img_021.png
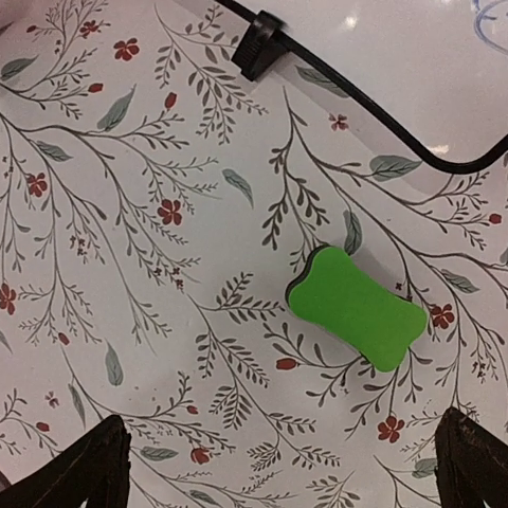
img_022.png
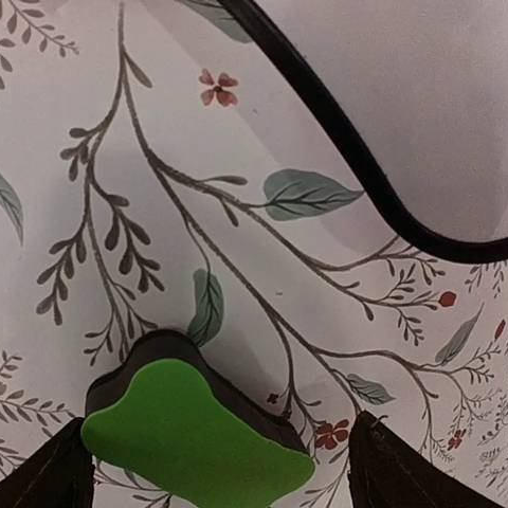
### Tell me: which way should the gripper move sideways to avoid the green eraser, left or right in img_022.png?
right

